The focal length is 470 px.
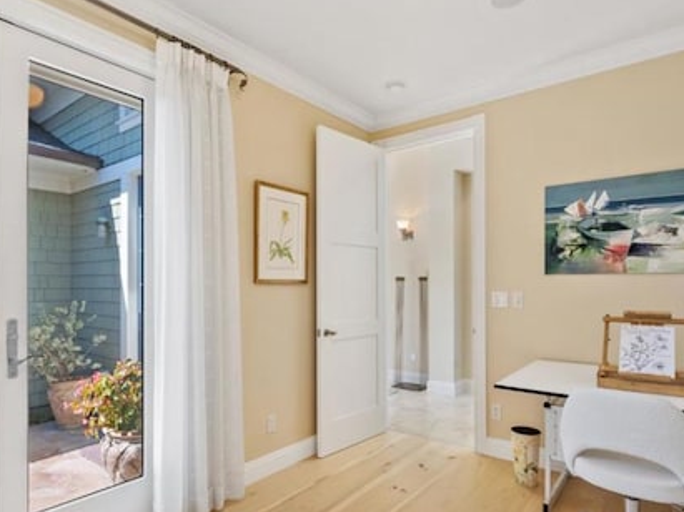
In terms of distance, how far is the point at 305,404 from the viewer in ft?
10.9

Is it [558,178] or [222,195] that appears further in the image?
[558,178]

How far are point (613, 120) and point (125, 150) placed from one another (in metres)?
2.86

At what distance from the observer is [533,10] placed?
259cm

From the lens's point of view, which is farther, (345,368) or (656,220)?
(345,368)

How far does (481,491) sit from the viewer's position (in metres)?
2.77

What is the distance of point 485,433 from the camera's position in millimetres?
3355

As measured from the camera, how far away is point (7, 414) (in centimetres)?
191

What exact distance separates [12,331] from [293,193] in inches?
73.3

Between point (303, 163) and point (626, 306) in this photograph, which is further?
point (303, 163)

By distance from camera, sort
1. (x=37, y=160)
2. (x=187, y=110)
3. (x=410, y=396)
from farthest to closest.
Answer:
1. (x=410, y=396)
2. (x=187, y=110)
3. (x=37, y=160)

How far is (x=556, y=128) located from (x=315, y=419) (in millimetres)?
2615

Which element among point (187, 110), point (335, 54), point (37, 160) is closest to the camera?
point (37, 160)

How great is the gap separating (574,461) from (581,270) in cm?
139

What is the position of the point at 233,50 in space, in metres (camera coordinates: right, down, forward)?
(-0.65, -1.22, 2.90)

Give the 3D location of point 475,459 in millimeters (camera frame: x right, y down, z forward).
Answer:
(945, 1452, 3270)

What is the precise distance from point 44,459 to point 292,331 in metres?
1.61

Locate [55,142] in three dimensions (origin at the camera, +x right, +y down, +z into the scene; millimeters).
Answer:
(-1310, -515, 2183)

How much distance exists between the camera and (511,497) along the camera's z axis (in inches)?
106

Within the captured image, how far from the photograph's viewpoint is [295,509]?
8.37 ft

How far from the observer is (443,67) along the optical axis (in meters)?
3.23

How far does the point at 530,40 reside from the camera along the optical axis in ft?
9.51

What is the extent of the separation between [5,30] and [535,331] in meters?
3.28
